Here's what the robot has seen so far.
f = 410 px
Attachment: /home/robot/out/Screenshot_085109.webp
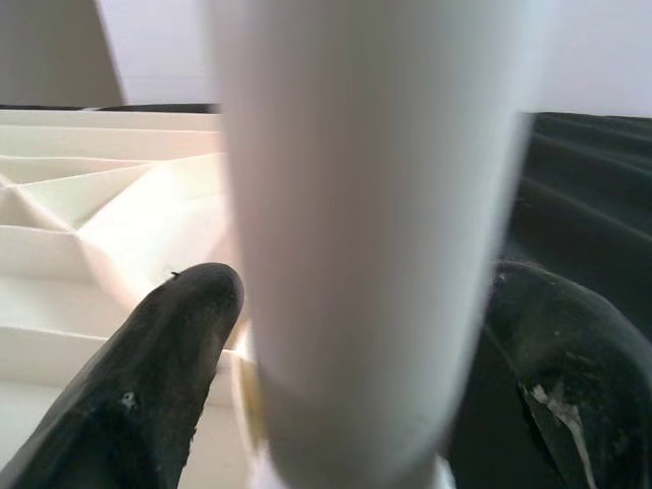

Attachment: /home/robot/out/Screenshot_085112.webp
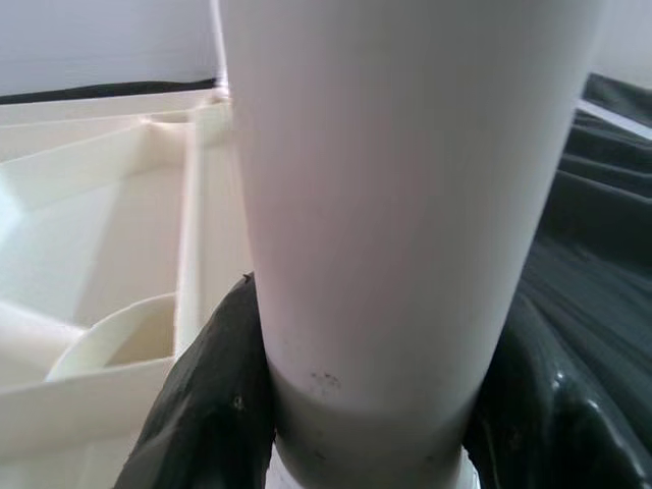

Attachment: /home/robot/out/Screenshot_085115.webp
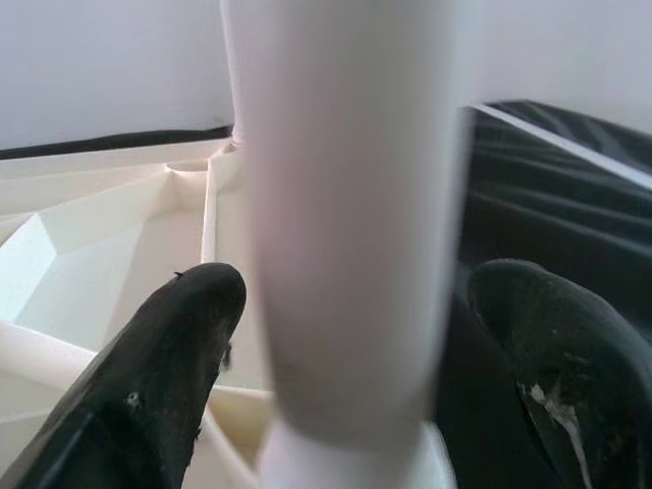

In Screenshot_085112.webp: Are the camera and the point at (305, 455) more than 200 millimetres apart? No
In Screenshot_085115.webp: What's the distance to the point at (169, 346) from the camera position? The point at (169, 346) sits about 66 millimetres away.
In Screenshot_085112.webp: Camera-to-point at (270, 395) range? About 65 millimetres.
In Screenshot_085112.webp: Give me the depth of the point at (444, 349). It's roughly 54 millimetres from the lens.
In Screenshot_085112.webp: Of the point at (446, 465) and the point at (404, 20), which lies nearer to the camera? The point at (404, 20), it seems.
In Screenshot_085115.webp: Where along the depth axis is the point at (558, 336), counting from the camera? 69 millimetres, roughly.
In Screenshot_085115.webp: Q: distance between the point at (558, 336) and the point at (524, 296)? Straight line: 12 millimetres.
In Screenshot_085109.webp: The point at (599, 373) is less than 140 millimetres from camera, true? Yes
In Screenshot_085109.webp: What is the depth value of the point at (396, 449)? The depth is 68 millimetres.
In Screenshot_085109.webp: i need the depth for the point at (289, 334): It's about 67 millimetres away.
